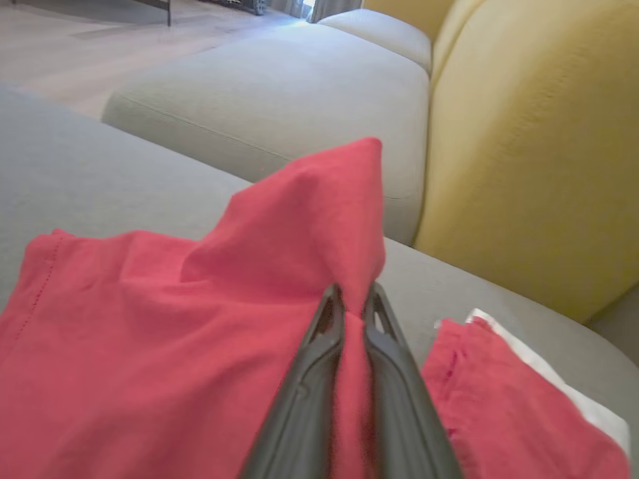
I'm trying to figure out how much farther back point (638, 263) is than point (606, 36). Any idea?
Roughly 8.7 centimetres.
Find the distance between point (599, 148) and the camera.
34.4 centimetres from the camera.
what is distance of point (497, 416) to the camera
It's roughly 17.4 centimetres from the lens.
